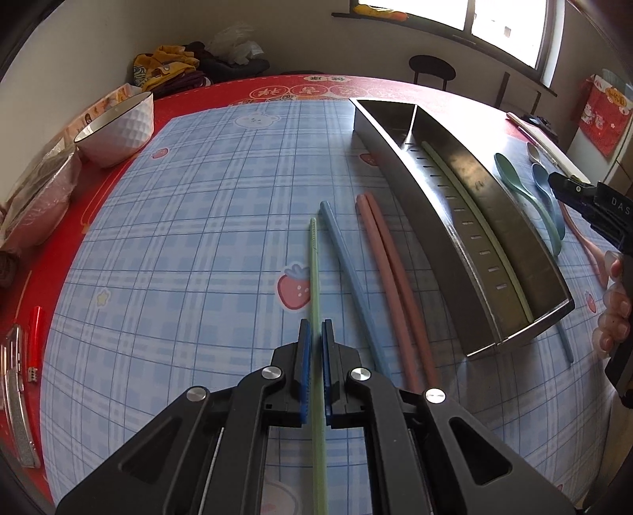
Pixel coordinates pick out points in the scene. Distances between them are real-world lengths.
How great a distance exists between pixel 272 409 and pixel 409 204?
0.16m

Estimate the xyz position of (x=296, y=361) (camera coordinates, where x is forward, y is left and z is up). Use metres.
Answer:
(0.081, 0.006, -0.034)

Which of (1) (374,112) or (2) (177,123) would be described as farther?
(2) (177,123)

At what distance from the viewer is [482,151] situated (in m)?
0.26

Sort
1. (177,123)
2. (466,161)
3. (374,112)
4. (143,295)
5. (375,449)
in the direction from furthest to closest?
(177,123) → (374,112) → (466,161) → (143,295) → (375,449)

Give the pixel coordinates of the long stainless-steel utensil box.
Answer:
(467, 246)

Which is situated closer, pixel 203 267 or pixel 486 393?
pixel 486 393

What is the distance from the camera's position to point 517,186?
0.21 metres

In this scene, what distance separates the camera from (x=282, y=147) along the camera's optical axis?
23.9 centimetres

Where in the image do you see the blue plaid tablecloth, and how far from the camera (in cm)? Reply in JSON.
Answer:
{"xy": [197, 237], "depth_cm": 17.2}

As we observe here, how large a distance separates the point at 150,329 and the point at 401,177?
0.692 ft

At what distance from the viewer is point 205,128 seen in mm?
281

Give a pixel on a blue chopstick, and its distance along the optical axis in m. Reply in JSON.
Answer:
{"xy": [348, 269], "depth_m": 0.150}

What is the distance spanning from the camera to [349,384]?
0.229 ft

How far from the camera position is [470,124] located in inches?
12.63

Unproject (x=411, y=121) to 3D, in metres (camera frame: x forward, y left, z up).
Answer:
(0.259, -0.125, 0.183)

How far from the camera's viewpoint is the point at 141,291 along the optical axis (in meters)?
0.15

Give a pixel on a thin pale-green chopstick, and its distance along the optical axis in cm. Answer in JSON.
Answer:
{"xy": [314, 277], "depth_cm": 15.2}

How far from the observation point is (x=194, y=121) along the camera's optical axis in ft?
1.00

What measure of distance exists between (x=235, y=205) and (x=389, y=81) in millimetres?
515

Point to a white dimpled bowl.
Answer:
[118, 131]

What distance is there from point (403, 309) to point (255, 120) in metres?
0.30
